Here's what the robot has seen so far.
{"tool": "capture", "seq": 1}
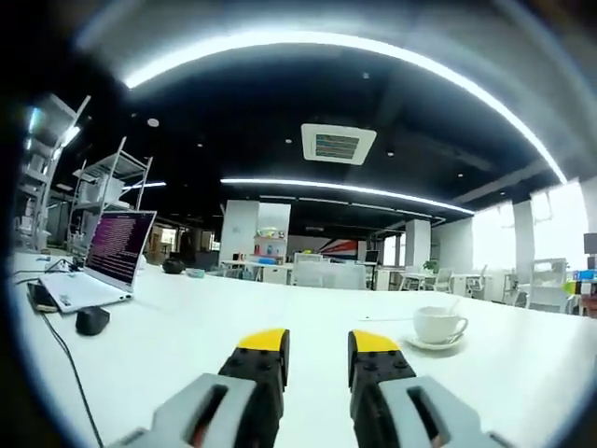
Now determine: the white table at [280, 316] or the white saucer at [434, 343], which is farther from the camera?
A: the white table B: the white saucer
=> A
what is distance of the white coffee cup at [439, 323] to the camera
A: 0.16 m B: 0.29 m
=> B
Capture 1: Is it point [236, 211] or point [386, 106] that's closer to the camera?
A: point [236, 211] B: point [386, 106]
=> B
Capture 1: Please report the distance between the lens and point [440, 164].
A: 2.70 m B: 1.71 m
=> A
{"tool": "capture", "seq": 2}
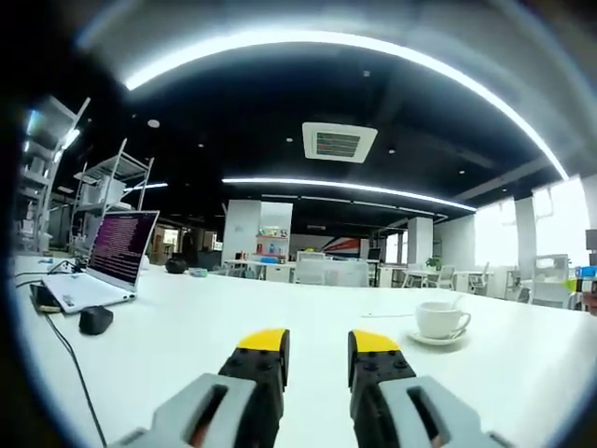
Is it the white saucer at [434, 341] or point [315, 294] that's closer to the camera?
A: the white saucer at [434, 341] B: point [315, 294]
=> A
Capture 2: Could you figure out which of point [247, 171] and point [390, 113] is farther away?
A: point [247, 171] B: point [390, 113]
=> A
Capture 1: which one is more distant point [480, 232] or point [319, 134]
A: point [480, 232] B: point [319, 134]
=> A
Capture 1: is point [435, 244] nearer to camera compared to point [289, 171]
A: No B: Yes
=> A
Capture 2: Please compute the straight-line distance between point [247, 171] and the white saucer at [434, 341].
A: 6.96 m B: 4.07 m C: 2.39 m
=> B
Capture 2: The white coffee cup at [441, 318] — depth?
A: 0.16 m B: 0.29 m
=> B
